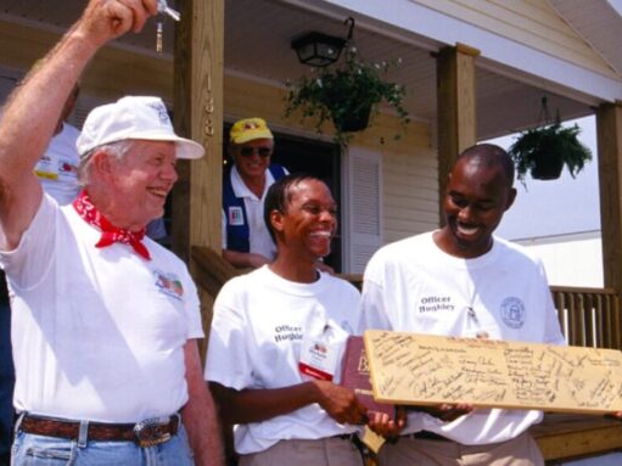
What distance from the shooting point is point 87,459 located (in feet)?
6.17

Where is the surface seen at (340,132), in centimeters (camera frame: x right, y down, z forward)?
(23, -81, 642)

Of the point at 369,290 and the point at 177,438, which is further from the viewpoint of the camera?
the point at 369,290

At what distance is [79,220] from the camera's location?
2.08 meters

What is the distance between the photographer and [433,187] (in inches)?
392

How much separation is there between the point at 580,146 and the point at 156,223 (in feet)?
18.0

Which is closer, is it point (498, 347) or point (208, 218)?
point (498, 347)

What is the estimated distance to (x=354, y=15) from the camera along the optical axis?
6064 millimetres

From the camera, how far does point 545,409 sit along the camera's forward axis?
2.42 meters

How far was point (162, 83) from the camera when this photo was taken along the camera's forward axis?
7.23 m

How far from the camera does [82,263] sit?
200 centimetres

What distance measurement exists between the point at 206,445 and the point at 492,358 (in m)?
0.89

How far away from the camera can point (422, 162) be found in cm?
993

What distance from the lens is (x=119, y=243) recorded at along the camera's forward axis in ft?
6.89

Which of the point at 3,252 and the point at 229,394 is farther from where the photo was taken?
the point at 229,394

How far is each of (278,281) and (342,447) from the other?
0.54 m

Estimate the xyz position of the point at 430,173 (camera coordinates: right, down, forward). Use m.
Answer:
(1.48, -0.74, 10.00)

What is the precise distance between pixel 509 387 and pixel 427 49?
485 centimetres

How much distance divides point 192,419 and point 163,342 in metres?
0.34

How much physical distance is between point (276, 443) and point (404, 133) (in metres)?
7.47

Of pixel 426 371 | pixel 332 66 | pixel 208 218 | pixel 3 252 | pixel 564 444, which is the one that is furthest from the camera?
pixel 332 66

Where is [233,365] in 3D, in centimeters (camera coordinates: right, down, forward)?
(-24, 40, 241)

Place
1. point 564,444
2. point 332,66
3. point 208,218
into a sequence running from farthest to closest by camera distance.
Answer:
1. point 332,66
2. point 564,444
3. point 208,218
